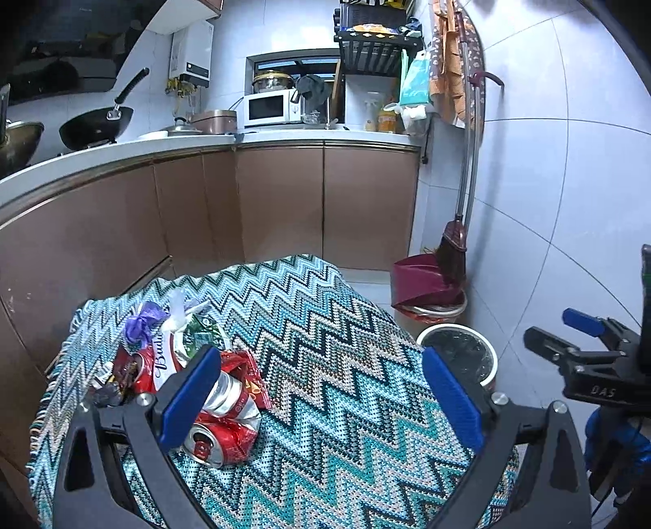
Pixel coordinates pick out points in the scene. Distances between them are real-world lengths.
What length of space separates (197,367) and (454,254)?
75.9 cm

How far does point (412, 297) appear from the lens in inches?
28.26

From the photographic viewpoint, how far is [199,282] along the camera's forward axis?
18.87 inches

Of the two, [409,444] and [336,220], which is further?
[336,220]

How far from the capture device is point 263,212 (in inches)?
48.37

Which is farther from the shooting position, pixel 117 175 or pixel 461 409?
pixel 117 175

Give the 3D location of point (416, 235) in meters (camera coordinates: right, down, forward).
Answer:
(0.458, -0.187, 1.151)

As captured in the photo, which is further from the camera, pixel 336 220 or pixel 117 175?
pixel 336 220

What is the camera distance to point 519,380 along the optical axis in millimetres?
453

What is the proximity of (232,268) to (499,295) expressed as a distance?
2.425ft

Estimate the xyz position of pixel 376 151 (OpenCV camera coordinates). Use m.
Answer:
(0.247, -0.556, 1.029)

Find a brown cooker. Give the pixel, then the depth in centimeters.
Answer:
(214, 121), 121.8 centimeters

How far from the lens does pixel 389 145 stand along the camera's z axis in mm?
1005

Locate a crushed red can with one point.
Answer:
[222, 437]

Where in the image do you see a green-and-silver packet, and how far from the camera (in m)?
[199,332], 0.307 m

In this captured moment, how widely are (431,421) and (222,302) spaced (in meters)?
0.380

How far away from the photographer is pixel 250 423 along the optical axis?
0.660ft

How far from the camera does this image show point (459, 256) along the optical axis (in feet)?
2.158

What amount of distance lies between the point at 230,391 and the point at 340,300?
256mm

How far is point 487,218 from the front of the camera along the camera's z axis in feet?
2.269

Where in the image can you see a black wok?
(97, 125)

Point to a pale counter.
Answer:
[122,152]

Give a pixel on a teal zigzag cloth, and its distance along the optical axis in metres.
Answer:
[326, 345], 0.340 metres
